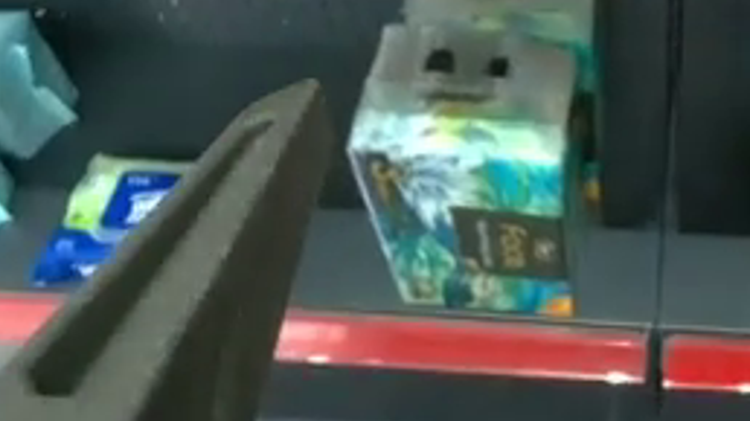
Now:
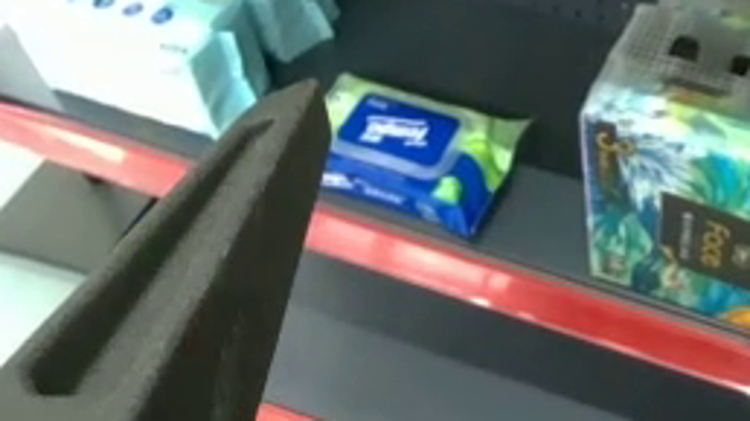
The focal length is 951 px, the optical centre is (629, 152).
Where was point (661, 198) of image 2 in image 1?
[450, 213]
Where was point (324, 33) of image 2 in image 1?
[64, 118]
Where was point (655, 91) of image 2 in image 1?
[419, 110]
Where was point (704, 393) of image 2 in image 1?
[550, 389]
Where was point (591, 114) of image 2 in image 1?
[359, 147]
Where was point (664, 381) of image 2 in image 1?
[510, 385]
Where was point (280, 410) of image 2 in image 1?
out of view
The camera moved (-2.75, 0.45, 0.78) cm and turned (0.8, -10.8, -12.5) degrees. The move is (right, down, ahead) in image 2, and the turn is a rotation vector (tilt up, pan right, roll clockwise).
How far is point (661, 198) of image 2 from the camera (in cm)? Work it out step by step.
Same point in image 1: (450, 213)
Lens distortion: small
With the camera's turn undone = (450, 213) rotated by (-0.8, 10.8, 12.5) degrees = (620, 205)
Parallax in x = 620 - 661 = -41 px
Pixels from centre = 620 - 629 = -9 px
Depth = (focal length · move right - pixels from centre · move ahead) / parallax = (951 · (-2.75) - (-9) · 0.78) / (-41) = (-2615.25 - (-7.02)) / (-41) = -2608.23 / (-41) = 63.6 cm
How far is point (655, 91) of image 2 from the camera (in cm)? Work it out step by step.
Same point in image 1: (419, 110)
Lens distortion: small
With the camera's turn undone = (419, 110) rotated by (-0.8, 10.8, 12.5) degrees = (612, 100)
Parallax in x = 612 - 655 = -43 px
Pixels from centre = 612 - 629 = -17 px
Depth = (focal length · move right - pixels from centre · move ahead) / parallax = (951 · (-2.75) - (-17) · 0.78) / (-43) = (-2615.25 - (-13.26)) / (-43) = -2601.99 / (-43) = 60.5 cm
